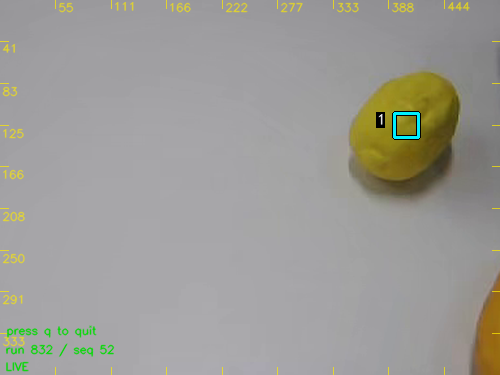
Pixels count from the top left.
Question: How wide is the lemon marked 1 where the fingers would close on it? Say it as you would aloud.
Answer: Three inches

